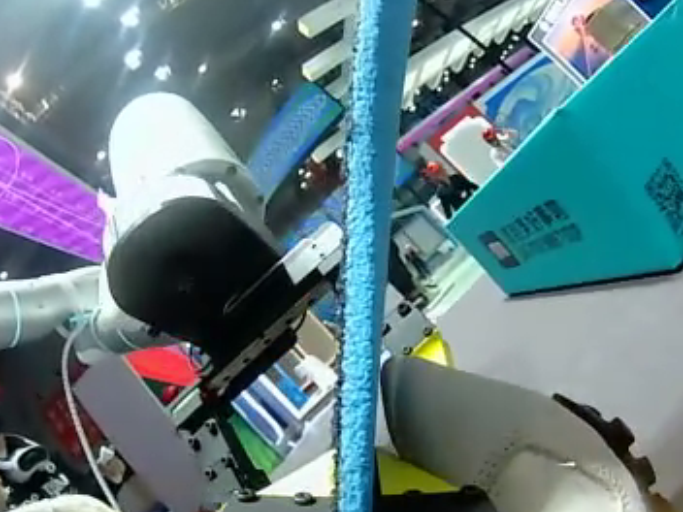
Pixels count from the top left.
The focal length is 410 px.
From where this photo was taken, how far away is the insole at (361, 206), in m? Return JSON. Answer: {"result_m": 0.067}
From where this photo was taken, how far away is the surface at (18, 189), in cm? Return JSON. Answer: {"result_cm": 503.9}
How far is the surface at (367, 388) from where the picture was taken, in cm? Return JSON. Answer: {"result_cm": 6.4}
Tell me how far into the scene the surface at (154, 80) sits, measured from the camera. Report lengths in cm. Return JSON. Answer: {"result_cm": 583.8}
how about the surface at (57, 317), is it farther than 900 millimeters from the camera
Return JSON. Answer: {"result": false}
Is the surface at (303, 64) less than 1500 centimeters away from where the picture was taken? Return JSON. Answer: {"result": true}
